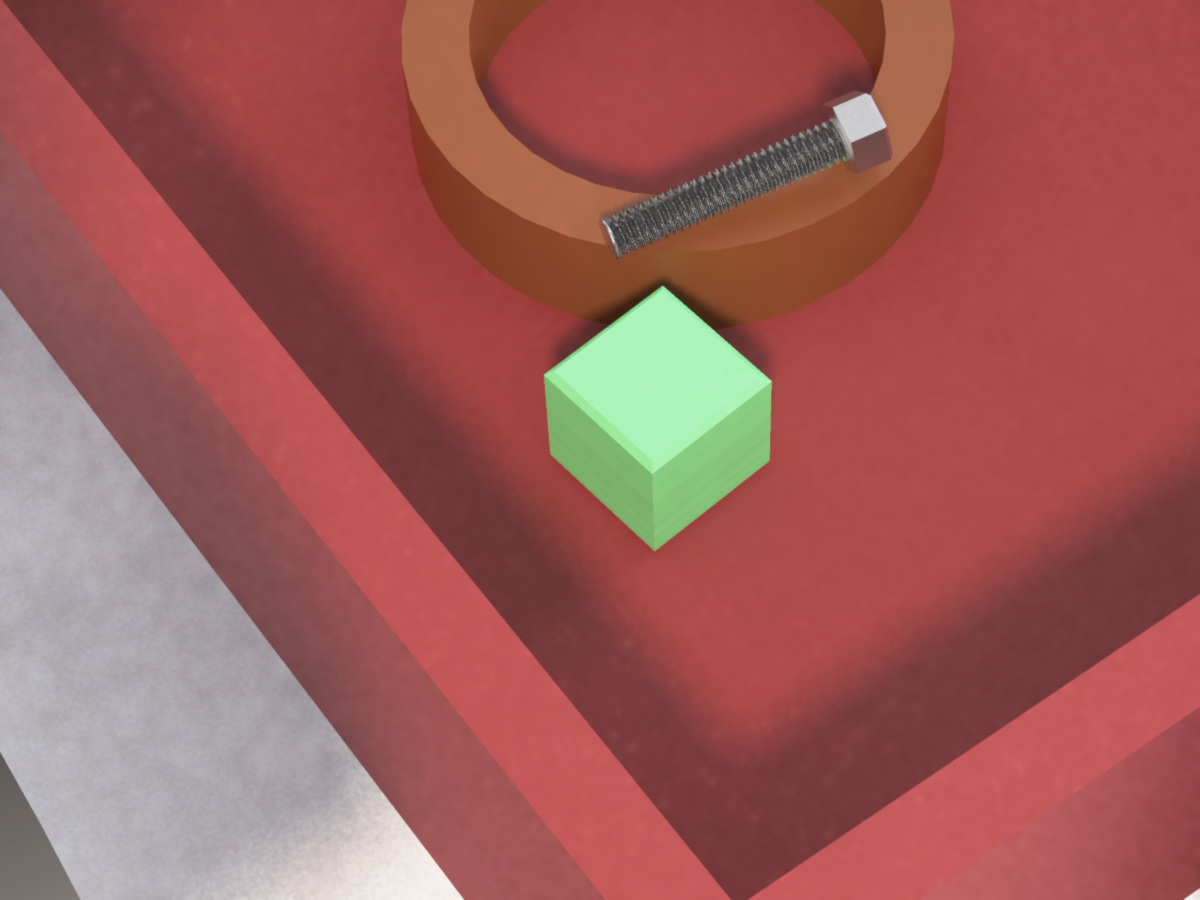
the cube seen at (658,417) camera range: 0.531 meters
d(the bolt seen at (757,175), the cube seen at (658,417)): 0.050 meters
nearer item, the spot at (1157,49) vs the spot at (163,294): The spot at (163,294)
lens-to-bolt seen at (757,175) distance: 0.551 meters
depth at the spot at (632,652): 0.538 meters
the spot at (570,780)/the spot at (474,575) farther from lens: The spot at (474,575)
the spot at (358,751) depth from viewpoint: 0.527 meters
